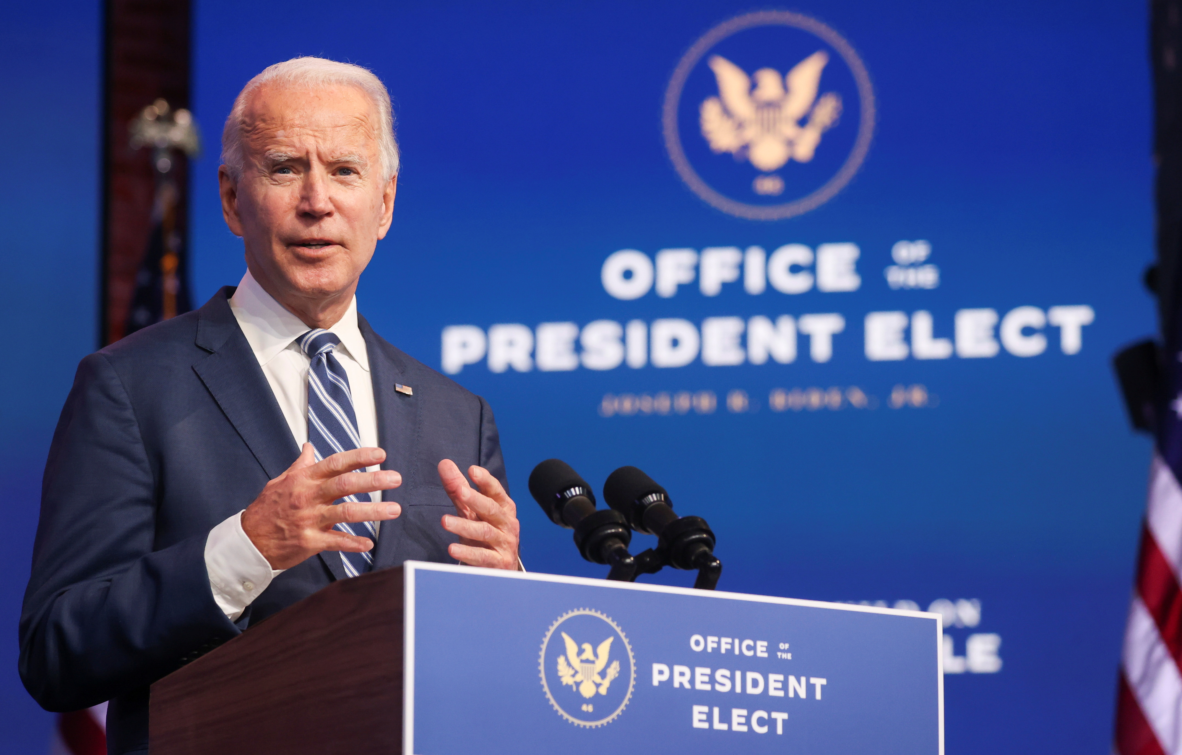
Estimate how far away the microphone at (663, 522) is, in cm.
633.4
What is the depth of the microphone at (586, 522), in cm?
632.6
